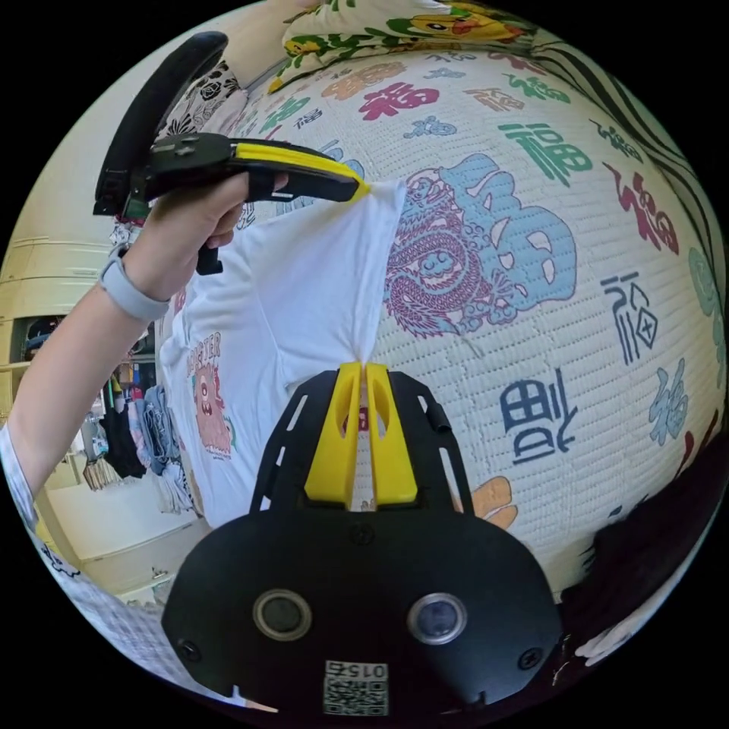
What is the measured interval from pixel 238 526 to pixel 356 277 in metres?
0.170

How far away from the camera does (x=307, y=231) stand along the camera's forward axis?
0.603ft

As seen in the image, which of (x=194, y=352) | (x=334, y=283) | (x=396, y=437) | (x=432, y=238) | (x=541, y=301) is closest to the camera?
(x=396, y=437)

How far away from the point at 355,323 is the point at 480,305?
0.093 metres

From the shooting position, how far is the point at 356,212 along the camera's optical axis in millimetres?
160

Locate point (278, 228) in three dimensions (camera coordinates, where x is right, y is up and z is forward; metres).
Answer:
(-0.102, 0.163, 0.203)

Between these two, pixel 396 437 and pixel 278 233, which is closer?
pixel 396 437

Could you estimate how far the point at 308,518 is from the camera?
0.047 m

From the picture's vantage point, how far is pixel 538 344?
4.39 inches

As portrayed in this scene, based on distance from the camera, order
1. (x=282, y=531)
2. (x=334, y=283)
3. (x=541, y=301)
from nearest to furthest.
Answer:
(x=282, y=531) < (x=541, y=301) < (x=334, y=283)

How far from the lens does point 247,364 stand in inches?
9.32

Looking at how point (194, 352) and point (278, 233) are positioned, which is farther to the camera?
point (194, 352)

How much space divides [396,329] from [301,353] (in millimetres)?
94

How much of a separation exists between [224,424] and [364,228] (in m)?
0.322

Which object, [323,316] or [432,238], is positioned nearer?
[432,238]

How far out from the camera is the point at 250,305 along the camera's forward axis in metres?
0.227

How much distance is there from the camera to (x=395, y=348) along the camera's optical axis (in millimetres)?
154

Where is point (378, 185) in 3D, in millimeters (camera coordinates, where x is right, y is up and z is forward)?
(11, 165, 149)

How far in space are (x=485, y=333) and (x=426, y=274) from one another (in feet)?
0.191

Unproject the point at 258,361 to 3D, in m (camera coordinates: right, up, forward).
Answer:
(-0.123, 0.010, 0.225)

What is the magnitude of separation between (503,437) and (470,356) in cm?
6.0

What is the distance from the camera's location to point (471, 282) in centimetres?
12.7

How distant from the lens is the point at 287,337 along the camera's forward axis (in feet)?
0.660
